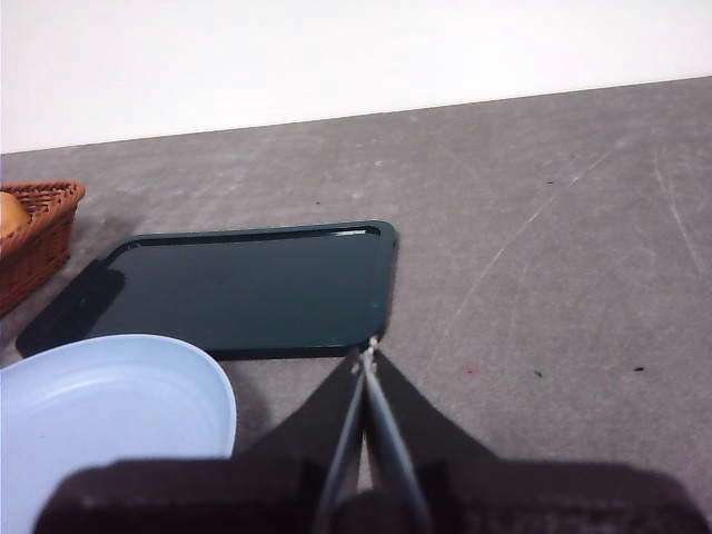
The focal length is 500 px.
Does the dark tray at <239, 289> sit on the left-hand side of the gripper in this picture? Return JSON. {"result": true}
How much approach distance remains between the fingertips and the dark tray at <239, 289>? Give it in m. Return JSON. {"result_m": 0.240}
